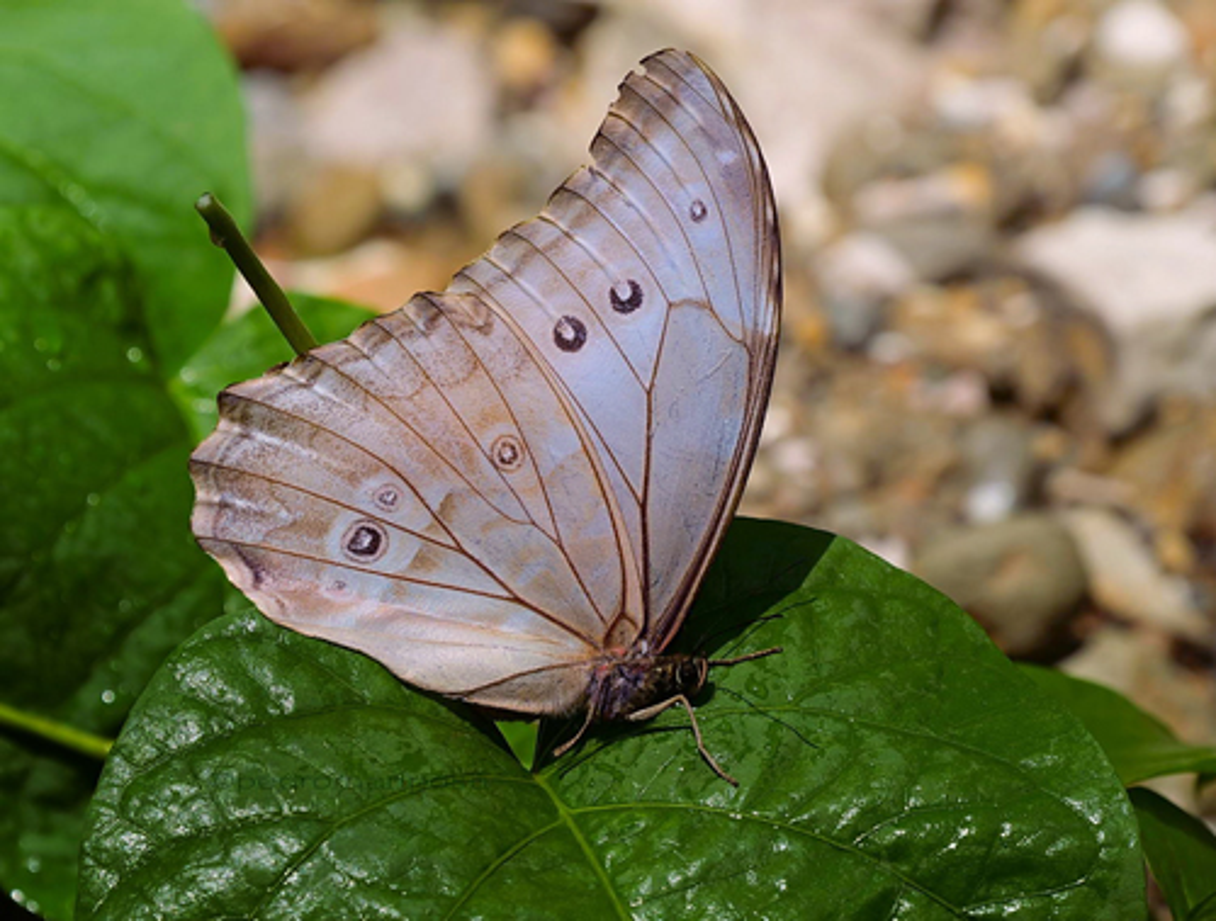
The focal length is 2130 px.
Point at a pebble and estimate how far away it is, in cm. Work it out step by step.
Location: (1010, 579)
Opposite edges: (925, 545), (1078, 606)
Size in pixels = sqrt((1078 - 925)^2 + (606 - 545)^2) = 165 px
Real size: about 3.7 cm
Depth = focal length * real size / size in pixels = 2130 * 3.7 / 165 = 47.8 cm
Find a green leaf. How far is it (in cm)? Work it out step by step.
Location: (254, 353)
Opposite edges: (176, 397), (363, 307)
Size in pixels = sqrt((363 - 176)^2 + (397 - 307)^2) = 208 px
Real size: about 2.8 cm
Depth = focal length * real size / size in pixels = 2130 * 2.8 / 208 = 28.7 cm
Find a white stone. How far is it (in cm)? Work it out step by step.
Location: (1132, 577)
Opposite edges: (1066, 513), (1205, 642)
Size in pixels = sqrt((1205 - 1066)^2 + (642 - 513)^2) = 190 px
Real size: about 4.6 cm
Depth = focal length * real size / size in pixels = 2130 * 4.6 / 190 = 51.6 cm
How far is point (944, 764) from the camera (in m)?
0.221
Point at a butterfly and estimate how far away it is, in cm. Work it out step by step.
Location: (526, 431)
Opposite edges: (344, 642), (760, 154)
Size in pixels = sqrt((760 - 344)^2 + (642 - 154)^2) = 641 px
Real size: about 7.3 cm
Depth = focal length * real size / size in pixels = 2130 * 7.3 / 641 = 24.3 cm
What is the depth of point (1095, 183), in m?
0.665
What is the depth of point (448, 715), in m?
0.229
